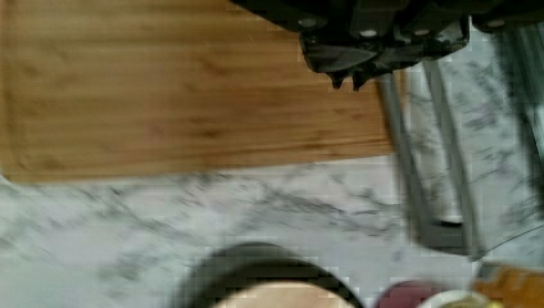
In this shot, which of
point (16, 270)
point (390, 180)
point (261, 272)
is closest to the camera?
point (261, 272)

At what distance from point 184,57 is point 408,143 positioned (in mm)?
253

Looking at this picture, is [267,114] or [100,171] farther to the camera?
[267,114]

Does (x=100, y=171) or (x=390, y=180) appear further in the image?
(x=390, y=180)

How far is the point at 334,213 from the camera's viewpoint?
0.434 metres

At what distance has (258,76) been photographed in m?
0.420

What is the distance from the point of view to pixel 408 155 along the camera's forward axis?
1.384ft

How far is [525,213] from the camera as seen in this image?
47.4cm

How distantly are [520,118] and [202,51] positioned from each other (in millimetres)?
390

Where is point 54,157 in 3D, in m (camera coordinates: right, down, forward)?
(-0.209, 0.007, 0.372)

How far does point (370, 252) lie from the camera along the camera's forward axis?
43.6cm

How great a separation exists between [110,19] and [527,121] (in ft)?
1.621

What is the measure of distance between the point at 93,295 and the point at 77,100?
0.611 ft

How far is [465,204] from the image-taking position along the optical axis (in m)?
0.377

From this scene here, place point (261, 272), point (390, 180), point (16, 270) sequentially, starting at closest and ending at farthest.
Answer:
1. point (261, 272)
2. point (16, 270)
3. point (390, 180)

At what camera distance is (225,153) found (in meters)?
0.402

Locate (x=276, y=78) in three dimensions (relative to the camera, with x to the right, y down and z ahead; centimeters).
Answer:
(-0.2, -7.6, 42.3)

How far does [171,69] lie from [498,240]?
41.7 cm

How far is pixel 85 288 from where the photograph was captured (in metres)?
0.375

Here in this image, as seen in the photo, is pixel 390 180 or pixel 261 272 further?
pixel 390 180

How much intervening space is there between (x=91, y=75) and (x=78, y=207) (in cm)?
12.9

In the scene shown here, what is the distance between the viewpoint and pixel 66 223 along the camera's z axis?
0.379 m

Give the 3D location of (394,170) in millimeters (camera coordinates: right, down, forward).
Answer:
(133, 23, 454)
